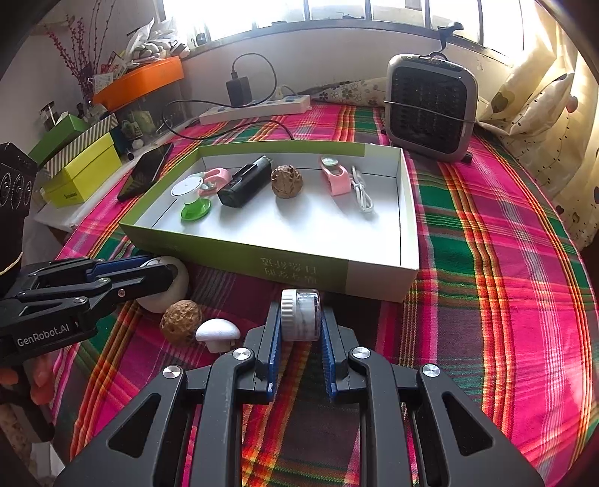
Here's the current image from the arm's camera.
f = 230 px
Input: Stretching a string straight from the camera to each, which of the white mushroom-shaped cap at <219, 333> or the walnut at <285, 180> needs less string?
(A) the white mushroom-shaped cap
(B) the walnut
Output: A
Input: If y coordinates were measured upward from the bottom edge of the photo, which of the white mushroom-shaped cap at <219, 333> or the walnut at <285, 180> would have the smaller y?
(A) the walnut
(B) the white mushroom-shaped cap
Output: B
